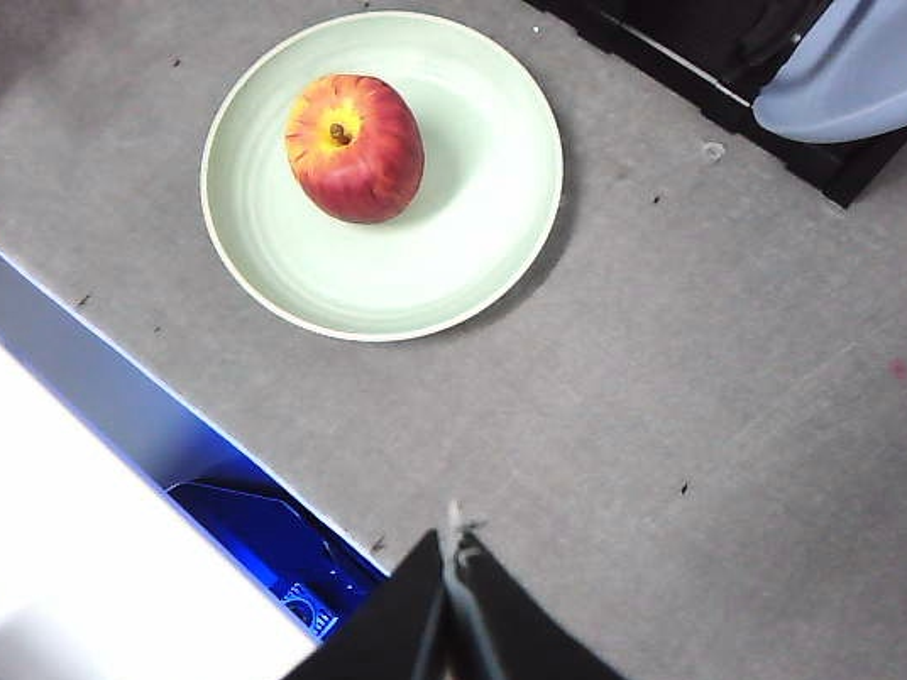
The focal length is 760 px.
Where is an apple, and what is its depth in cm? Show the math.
Position in the image: (354, 142)
Edges: (354, 75), (354, 222)
Apparent span = 222 - 75 = 147 px
Physical span ≈ 7.1 cm
Distance = focal length · physical span / apparent span = 760 · 7.1 / 147 = 36.7 cm
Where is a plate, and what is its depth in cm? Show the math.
Position in the image: (413, 274)
Edges: (202, 176), (560, 176)
Apparent span = 560 - 202 = 358 px
Physical span ≈ 19.8 cm
Distance = focal length · physical span / apparent span = 760 · 19.8 / 358 = 42.0 cm
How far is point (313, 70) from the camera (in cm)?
44.5
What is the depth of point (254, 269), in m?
0.417
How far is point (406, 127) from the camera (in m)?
0.382
